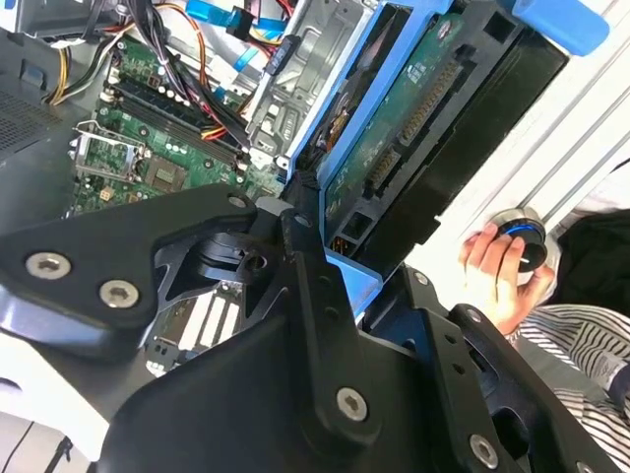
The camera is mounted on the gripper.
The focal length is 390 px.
### How far do you reckon the surface at column 490, row 372 is from the surface at column 266, row 249?
Options: 34mm | 17mm | 69mm
69mm

### Is the surface at column 350, row 214 set back farther from the camera than the surface at column 67, row 289?
Options: Yes | No
Yes

### I need to know which of the surface at column 110, row 355 and the surface at column 266, row 249 is farther from the camera.
Options: the surface at column 110, row 355 | the surface at column 266, row 249
the surface at column 266, row 249

### What's the depth of the surface at column 438, row 79 in this frame?
Options: 148mm | 102mm
102mm

### distance the surface at column 110, row 355 and the surface at column 262, row 254
Options: 51mm | 79mm | 33mm | 124mm
51mm

